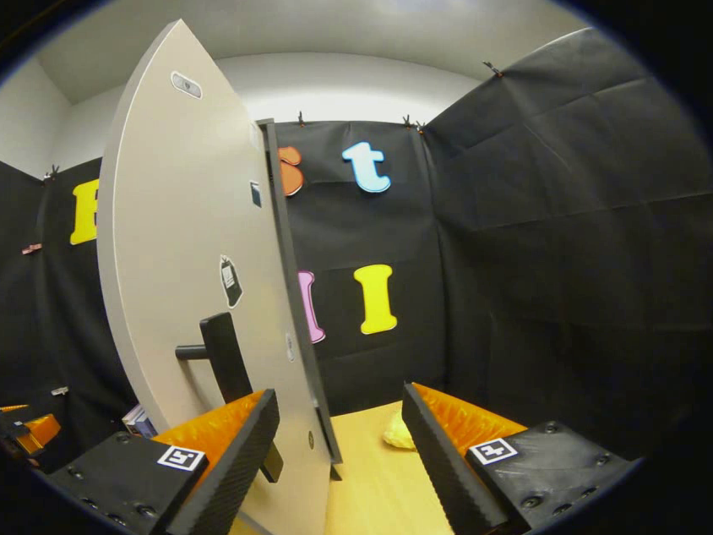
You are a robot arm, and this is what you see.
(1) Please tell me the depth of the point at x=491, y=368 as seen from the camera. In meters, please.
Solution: Close to 0.836 meters.
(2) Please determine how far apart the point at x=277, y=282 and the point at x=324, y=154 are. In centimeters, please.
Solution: 74.1 centimeters or so.
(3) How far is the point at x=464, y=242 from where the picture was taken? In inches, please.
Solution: About 36.3 inches.
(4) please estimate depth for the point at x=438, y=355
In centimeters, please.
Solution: Roughly 105.6 centimeters from the viewpoint.
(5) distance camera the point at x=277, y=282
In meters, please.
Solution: The camera is 0.363 meters from the point at x=277, y=282.
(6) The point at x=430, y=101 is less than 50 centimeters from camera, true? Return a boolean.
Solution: false
